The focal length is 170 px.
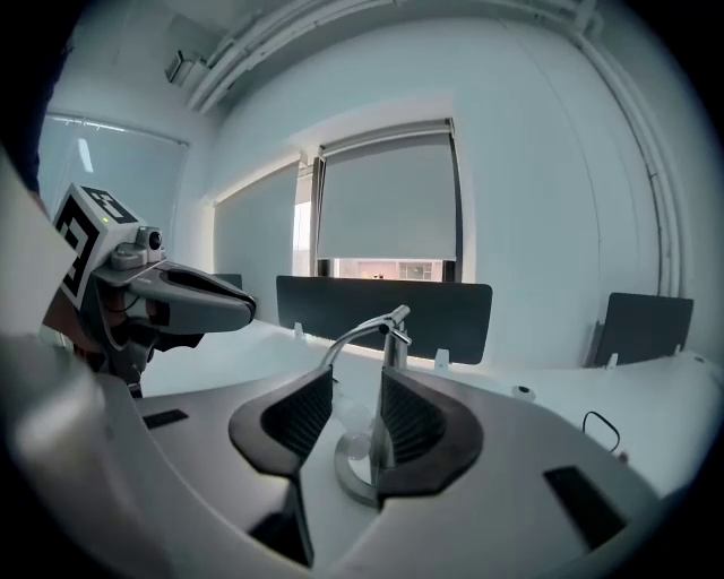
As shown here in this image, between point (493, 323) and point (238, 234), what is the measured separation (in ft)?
5.486

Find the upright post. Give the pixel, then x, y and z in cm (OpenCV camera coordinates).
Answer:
(393, 344), at (2.9, 5.3, 15.1)

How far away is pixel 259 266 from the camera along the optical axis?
3.510 ft

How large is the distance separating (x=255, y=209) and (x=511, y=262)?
147.7cm

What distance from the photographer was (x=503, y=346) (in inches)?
17.81

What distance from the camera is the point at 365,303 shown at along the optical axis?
1.819 ft

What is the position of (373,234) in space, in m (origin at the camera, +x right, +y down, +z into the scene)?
(0.061, -0.253, 0.808)

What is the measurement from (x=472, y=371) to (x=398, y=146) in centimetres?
100.9

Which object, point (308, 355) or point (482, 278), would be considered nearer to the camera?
point (482, 278)

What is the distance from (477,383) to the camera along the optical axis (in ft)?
1.209

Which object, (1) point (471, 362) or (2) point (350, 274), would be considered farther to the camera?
(2) point (350, 274)

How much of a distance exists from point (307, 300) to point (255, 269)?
2.338 feet

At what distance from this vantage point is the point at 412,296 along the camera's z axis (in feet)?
1.604

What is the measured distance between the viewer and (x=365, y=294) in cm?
55.1

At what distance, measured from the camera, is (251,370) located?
1.387ft

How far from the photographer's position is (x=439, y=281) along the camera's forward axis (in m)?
0.805

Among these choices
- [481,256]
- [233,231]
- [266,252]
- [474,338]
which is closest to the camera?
[474,338]

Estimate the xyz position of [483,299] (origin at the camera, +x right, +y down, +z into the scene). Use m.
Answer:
(0.331, 0.034, 0.405)
